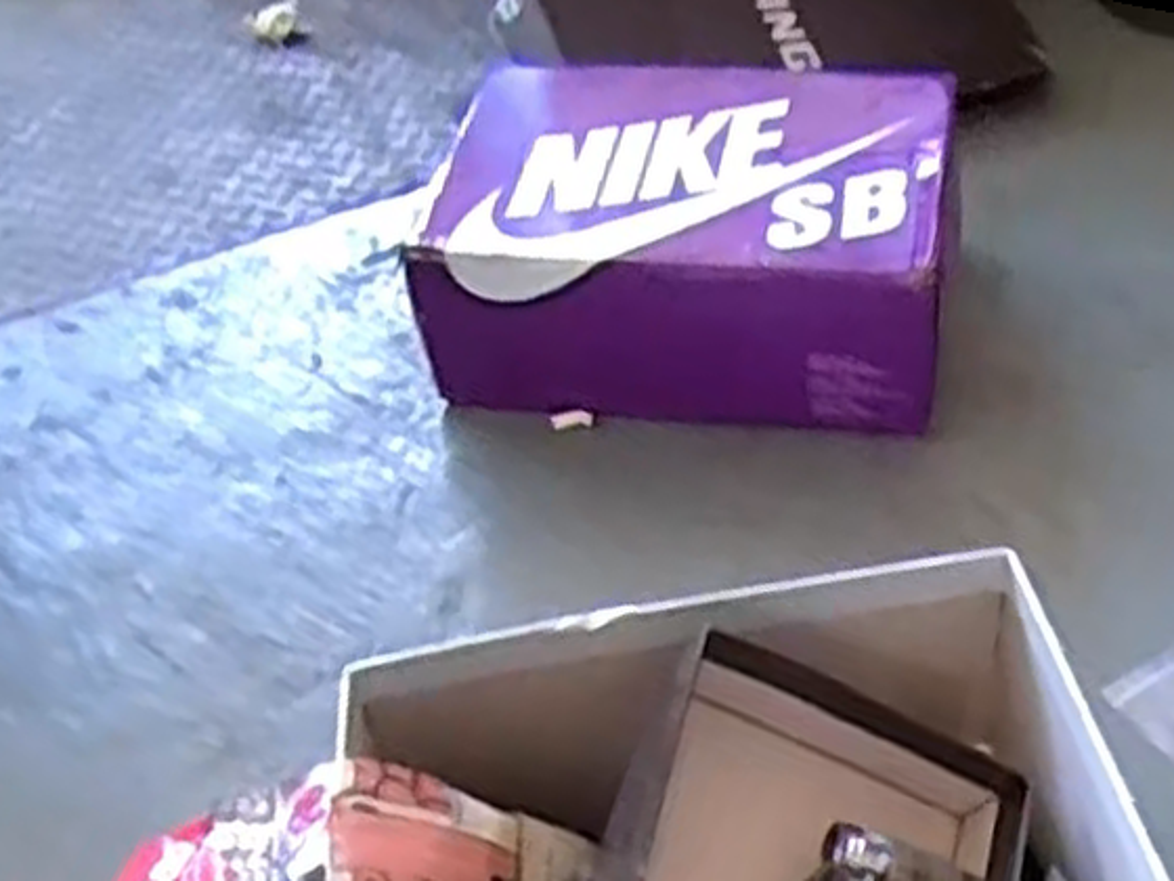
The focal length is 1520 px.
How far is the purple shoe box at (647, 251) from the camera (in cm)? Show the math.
Edges: (406, 248), (943, 278)
Actual size ≈ 34.6 cm
Size in pixels = √((943 − 406)² + (278 − 248)²) = 538 px
Depth = focal length × actual size / size in pixels = 1520 × 34.6 / 538 = 97.8 cm
